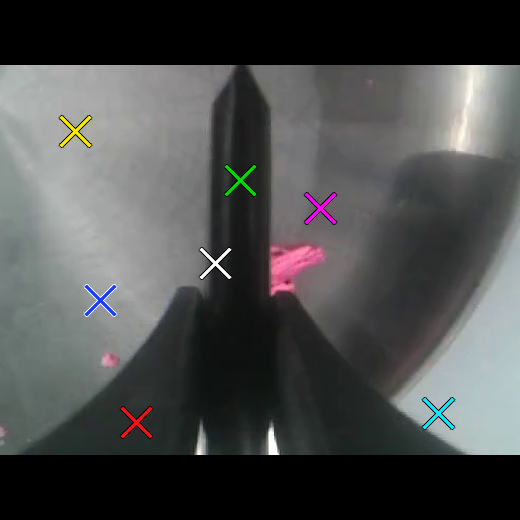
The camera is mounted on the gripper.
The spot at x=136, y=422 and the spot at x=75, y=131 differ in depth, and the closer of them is the spot at x=136, y=422.
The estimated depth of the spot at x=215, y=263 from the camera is eleven centimetres.
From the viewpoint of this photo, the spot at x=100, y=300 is fourteen centimetres away.
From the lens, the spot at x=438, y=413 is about sixteen centimetres away.
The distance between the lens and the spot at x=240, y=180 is eleven centimetres.
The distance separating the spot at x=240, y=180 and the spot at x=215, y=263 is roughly two centimetres.
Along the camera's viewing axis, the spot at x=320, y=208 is thirteen centimetres out.
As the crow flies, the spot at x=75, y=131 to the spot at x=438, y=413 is thirteen centimetres.
